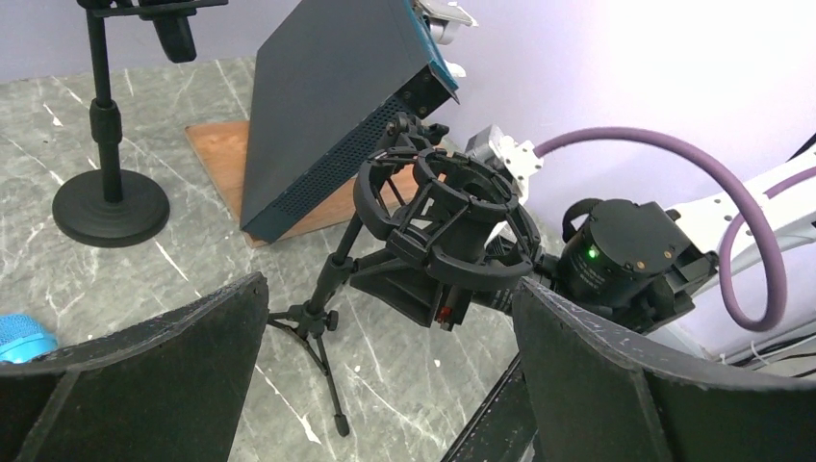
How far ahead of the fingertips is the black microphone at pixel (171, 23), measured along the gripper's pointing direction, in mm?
Still 200 mm.
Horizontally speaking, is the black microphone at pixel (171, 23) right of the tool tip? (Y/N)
N
